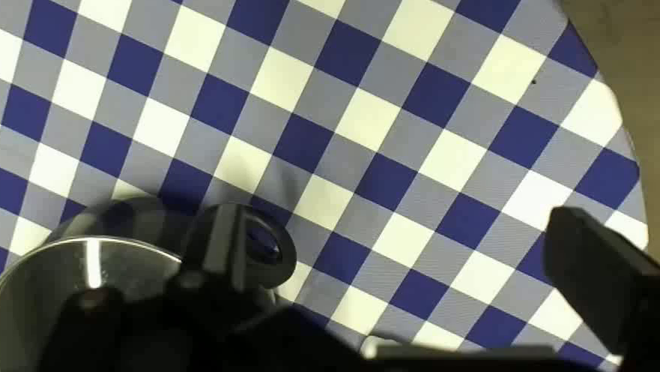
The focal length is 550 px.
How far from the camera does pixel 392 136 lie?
47.2 cm

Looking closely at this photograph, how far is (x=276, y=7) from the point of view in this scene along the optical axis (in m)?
0.435

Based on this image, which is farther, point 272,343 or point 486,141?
point 486,141

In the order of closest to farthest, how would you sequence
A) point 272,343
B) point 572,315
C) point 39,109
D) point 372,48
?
1. point 272,343
2. point 372,48
3. point 39,109
4. point 572,315

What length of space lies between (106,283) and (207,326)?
0.477m

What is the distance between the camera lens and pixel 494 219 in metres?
0.497

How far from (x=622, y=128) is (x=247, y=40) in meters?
0.313

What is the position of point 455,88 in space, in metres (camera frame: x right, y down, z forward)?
(0.101, -0.080, 0.454)

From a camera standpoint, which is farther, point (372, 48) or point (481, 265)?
point (481, 265)

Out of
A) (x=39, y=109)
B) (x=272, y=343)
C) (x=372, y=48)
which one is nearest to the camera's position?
(x=272, y=343)

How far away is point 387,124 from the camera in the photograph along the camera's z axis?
0.469m

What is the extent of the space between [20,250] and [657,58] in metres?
1.243

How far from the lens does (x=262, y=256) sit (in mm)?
421

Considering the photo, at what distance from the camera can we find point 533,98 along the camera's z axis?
0.454m

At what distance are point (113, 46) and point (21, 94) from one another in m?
0.103

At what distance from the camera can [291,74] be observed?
45.6 centimetres

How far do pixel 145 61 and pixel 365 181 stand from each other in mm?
218

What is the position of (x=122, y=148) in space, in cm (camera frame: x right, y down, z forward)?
(-19.0, -3.5, 49.0)

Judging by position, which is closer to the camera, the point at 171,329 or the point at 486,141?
the point at 171,329

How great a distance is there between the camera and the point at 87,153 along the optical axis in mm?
495

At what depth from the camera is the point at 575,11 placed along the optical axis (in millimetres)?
1173

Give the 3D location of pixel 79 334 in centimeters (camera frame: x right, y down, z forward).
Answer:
(-4.4, 2.6, 9.5)

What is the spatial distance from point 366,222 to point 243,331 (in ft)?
1.362
